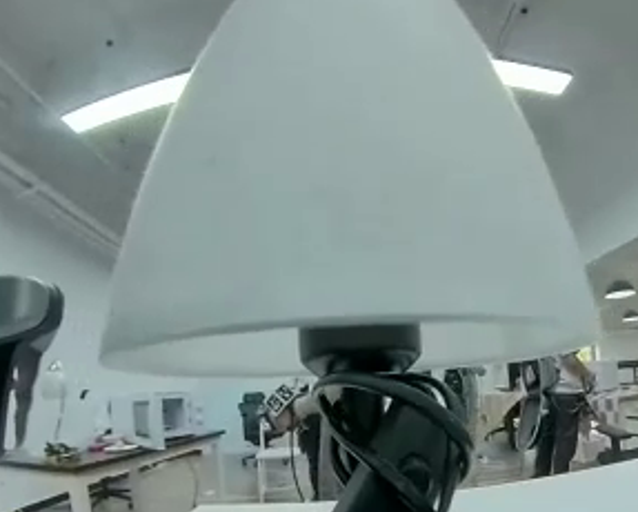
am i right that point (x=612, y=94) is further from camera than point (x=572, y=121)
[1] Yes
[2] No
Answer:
2
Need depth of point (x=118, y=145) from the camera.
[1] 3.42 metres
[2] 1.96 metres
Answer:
1
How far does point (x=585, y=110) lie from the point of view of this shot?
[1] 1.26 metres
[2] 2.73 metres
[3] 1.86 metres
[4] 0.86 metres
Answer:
2
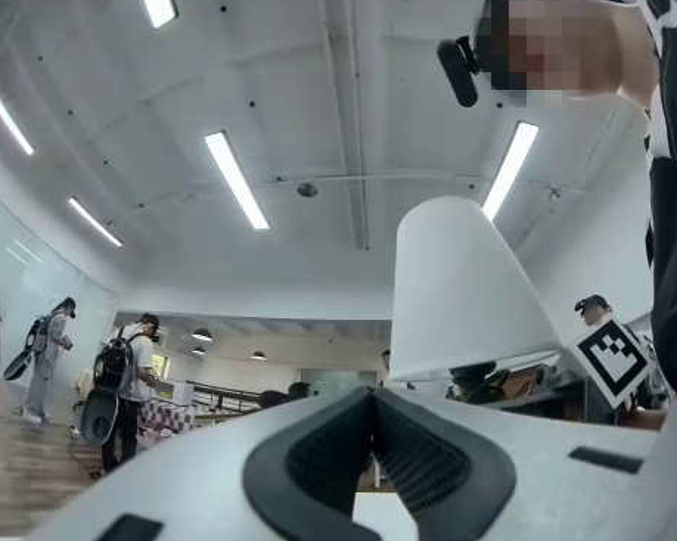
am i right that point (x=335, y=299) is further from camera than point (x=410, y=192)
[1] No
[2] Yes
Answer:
2
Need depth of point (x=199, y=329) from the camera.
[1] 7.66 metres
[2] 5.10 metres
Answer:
2
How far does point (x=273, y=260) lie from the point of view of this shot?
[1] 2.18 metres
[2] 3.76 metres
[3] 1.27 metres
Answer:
2
